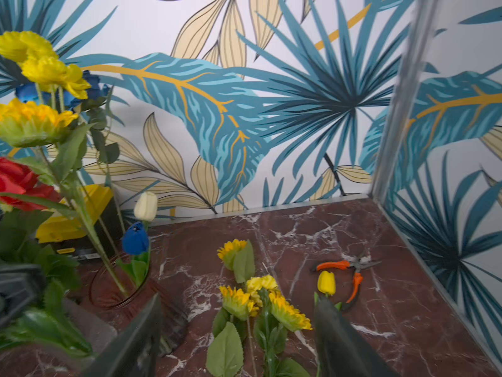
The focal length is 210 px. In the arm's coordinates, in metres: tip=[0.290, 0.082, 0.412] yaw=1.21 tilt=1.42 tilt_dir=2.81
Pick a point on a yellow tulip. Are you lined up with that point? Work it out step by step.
Yellow tulip: at (327, 282)
Where the gripper would land if it went straight down: below the picture
Offset right in the picture ~ 0.136 m
Offset up in the picture ~ 0.218 m
Picture right, in the arm's axes = (cos(yaw), sin(yaw)) = (cos(1.21), sin(1.21)) = (0.353, 0.936)
Picture up, in the arm's axes = (-sin(yaw), cos(yaw)) = (-0.936, 0.353)
Move = offset right * picture right + offset up * picture up = 0.136 * (0.353, 0.936) + 0.218 * (-0.936, 0.353) = (-0.156, 0.204) m
New position = tip + move = (0.290, 0.082) + (-0.156, 0.204) = (0.134, 0.286) m
Length of the move = sqrt((-0.156)**2 + 0.204**2) = 0.257 m
Lined up (within 0.02 m)? 0.257 >= 0.02, so no
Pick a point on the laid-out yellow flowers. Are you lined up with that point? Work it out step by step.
Laid-out yellow flowers: at (261, 303)
Where the gripper would land if it went straight down: below the picture
Offset right in the picture ~ -0.011 m
Offset up in the picture ~ 0.187 m
Picture right, in the arm's axes = (cos(yaw), sin(yaw)) = (cos(1.21), sin(1.21)) = (0.353, 0.936)
Picture up, in the arm's axes = (-sin(yaw), cos(yaw)) = (-0.936, 0.353)
Move = offset right * picture right + offset up * picture up = -0.011 * (0.353, 0.936) + 0.187 * (-0.936, 0.353) = (-0.179, 0.056) m
New position = tip + move = (0.290, 0.082) + (-0.179, 0.056) = (0.111, 0.138) m
Length of the move = sqrt((-0.179)**2 + 0.056**2) = 0.188 m
Lined up (within 0.02 m)? 0.188 >= 0.02, so no
